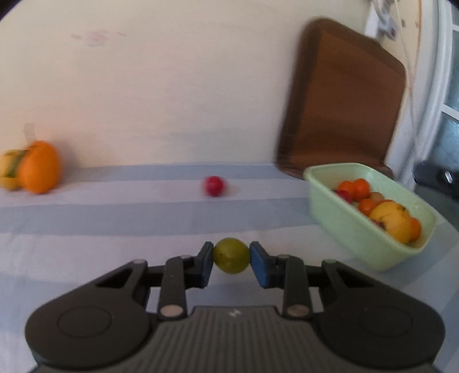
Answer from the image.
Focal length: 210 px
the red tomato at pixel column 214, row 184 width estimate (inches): 1.1
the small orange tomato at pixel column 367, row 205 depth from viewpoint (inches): 9.3
